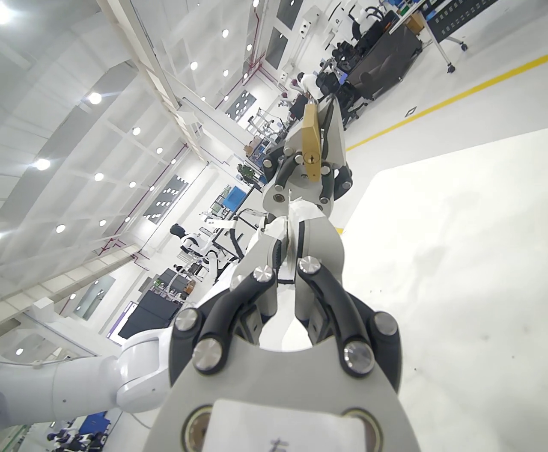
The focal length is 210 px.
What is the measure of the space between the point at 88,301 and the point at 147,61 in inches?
224.87

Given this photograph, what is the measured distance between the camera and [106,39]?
2590 millimetres

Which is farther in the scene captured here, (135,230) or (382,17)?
(135,230)

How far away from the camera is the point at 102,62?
2756 millimetres

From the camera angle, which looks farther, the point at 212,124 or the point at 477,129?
the point at 212,124

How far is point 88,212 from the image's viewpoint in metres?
4.541

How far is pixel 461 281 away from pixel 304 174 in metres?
0.281

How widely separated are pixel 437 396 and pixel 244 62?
7.415m

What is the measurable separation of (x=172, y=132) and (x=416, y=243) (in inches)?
255.66

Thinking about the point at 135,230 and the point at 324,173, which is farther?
the point at 135,230

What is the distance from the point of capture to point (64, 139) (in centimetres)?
296.9

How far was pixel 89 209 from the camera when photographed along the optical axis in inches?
176.67

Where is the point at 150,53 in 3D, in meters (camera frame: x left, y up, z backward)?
(1.902, 2.422, -2.940)

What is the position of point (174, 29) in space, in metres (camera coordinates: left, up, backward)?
(1.753, 3.187, -3.350)

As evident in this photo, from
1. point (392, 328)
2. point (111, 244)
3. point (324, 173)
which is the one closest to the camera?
point (392, 328)

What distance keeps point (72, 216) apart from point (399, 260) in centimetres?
591.7

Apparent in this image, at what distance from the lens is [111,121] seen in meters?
3.618

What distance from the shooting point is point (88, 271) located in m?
4.893

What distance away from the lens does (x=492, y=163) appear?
33.8cm

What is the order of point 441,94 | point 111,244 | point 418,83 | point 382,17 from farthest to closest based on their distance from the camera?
point 111,244 > point 382,17 > point 418,83 > point 441,94

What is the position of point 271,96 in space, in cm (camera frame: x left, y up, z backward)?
(10.1, 363.9, -631.1)

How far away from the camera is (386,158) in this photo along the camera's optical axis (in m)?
2.096

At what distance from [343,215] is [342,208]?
0.393ft
